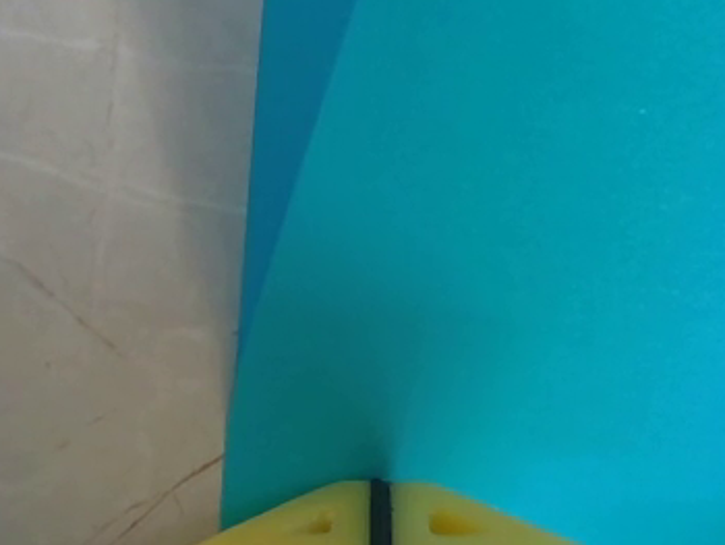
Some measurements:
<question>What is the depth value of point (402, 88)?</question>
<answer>approximately 3.0in</answer>
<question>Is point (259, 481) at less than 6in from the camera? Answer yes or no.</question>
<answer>yes</answer>
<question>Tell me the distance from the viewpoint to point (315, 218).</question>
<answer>approximately 3.1in</answer>
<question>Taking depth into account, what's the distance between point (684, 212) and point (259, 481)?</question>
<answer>approximately 2.2in</answer>
